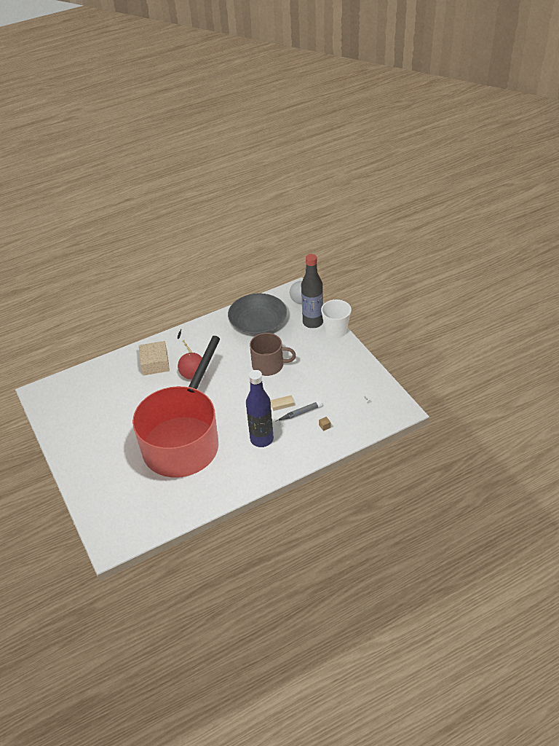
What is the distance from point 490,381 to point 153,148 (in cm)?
236.8

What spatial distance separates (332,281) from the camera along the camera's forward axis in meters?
3.65

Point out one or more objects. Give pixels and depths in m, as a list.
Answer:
- bowl [257,313]: 2.399 m
- box [153,358]: 2.235 m

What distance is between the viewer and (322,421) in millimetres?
2076

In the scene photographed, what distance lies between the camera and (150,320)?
11.590 ft

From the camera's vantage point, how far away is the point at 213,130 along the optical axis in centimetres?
462.0

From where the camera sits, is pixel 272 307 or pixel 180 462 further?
pixel 272 307

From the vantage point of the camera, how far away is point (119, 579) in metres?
2.66

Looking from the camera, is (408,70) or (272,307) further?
(408,70)

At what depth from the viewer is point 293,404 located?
84.33 inches

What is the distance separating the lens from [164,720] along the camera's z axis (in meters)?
2.34

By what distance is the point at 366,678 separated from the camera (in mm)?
2397

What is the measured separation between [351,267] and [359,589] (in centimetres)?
161.2

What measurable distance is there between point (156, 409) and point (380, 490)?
1066mm

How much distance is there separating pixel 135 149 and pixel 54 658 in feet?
9.55

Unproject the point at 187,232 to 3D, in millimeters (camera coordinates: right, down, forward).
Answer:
(-443, -678, 3962)

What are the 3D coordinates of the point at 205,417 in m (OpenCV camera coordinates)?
(-0.188, 0.114, 2.100)

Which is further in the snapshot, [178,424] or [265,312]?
[265,312]
